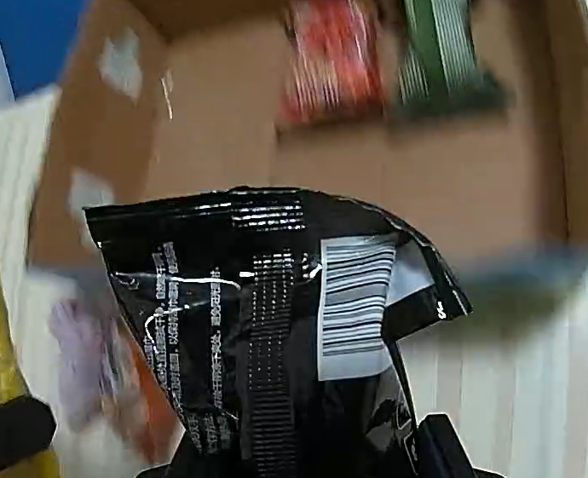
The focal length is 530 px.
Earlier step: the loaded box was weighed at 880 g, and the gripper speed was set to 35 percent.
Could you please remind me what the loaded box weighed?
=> The loaded box weighed 880 g.
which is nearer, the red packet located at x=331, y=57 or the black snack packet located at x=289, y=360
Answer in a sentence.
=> That would be the black snack packet.
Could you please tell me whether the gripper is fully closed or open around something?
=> The gripper is partly open, with its jaws around a packet.
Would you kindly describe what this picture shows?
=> A gripper holds a shiny black packet with a white barcode label in front of an open cardboard box that has a red packet and a green packet inside.
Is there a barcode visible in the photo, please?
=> Yes, there is.
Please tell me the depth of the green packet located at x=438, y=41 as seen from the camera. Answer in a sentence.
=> The green packet located at x=438, y=41 sits about 32.6 cm away.
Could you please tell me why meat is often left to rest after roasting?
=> Resting lets the juices settle back through the meat, so it stays moist when carved.
